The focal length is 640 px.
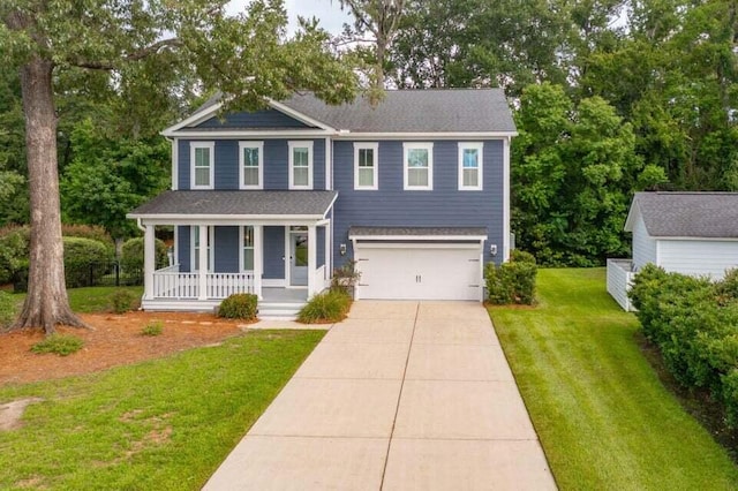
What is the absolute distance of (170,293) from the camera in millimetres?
17922

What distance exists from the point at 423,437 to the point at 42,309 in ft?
32.7

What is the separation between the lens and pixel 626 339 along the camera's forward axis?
13.6m

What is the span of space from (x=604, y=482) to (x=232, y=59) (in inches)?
462

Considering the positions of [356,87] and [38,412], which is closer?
[38,412]

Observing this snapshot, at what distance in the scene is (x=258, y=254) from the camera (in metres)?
17.0

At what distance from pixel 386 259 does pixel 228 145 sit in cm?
599

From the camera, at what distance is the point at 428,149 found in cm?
1955

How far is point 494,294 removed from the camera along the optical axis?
18.2 meters

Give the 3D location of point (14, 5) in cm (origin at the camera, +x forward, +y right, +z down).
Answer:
(1193, -664, -450)

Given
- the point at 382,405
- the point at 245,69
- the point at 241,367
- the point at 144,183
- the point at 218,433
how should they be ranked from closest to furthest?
the point at 218,433
the point at 382,405
the point at 241,367
the point at 245,69
the point at 144,183

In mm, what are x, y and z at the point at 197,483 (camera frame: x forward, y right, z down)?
(6504, -1748, 2431)

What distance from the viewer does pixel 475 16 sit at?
129 ft

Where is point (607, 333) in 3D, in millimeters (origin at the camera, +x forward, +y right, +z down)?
(14242, 5323, 1972)

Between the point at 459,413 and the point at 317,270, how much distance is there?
9394mm

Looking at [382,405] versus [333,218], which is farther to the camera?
[333,218]

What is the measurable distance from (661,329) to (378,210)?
10.2 meters

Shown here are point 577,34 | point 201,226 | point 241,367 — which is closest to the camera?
point 241,367

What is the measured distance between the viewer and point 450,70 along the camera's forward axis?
38.4 meters

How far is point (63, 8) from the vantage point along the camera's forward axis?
12359 millimetres

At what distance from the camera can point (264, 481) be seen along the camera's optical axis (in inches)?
261

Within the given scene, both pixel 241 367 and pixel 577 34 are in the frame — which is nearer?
pixel 241 367

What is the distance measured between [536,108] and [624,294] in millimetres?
14801
